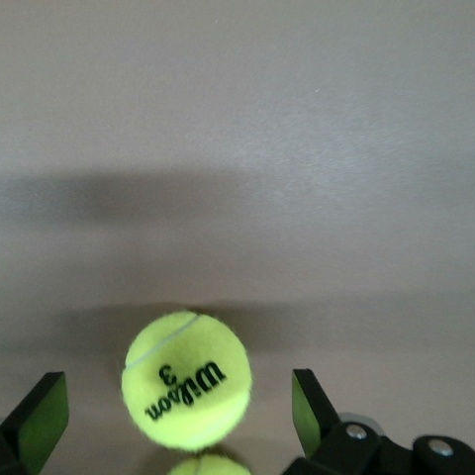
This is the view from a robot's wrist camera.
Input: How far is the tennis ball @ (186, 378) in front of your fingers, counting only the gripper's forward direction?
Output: 21 millimetres
